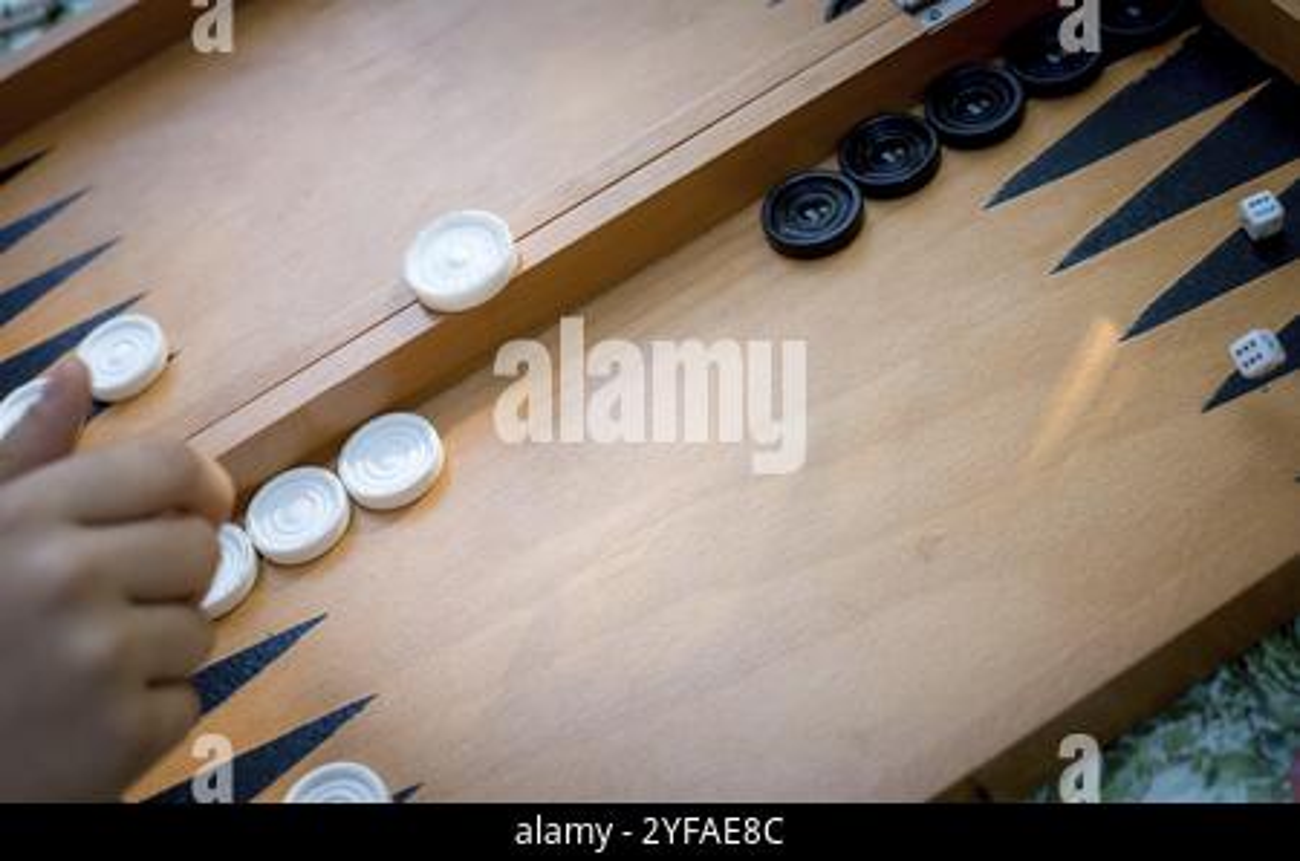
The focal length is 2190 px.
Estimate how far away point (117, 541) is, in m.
0.408
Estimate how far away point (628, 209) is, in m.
0.508
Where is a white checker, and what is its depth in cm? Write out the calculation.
Pixel: (463, 261)
Edge pixels: (414, 290), (509, 232)
Size in pixels = √((509 - 414)² + (290 - 232)²) = 111 px
Real size ≈ 2.6 cm
Depth = focal length × real size / size in pixels = 2190 × 2.6 / 111 = 51.3 cm
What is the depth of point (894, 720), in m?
0.445
